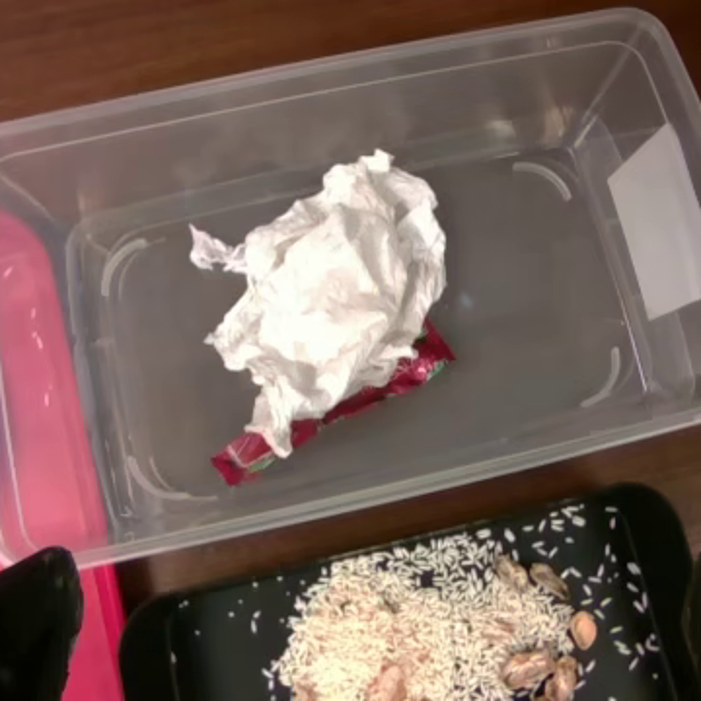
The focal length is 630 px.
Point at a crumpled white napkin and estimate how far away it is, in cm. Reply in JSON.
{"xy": [330, 283], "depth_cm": 31.3}
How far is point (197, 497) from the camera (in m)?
0.331
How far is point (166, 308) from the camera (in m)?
0.350
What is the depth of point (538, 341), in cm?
35.5
